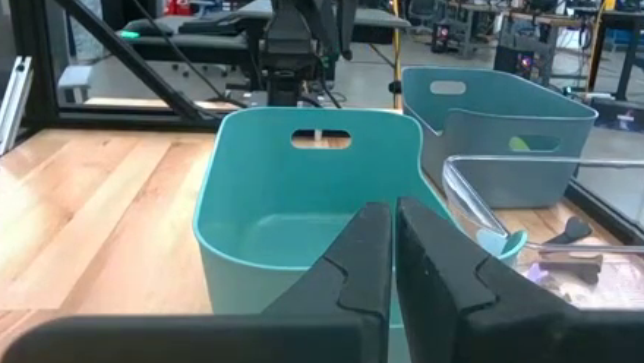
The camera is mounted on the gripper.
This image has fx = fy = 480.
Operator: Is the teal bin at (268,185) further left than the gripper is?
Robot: yes
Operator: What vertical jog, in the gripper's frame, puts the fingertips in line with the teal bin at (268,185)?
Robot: 16.2cm down
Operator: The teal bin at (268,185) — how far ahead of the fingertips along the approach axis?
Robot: 33.9cm
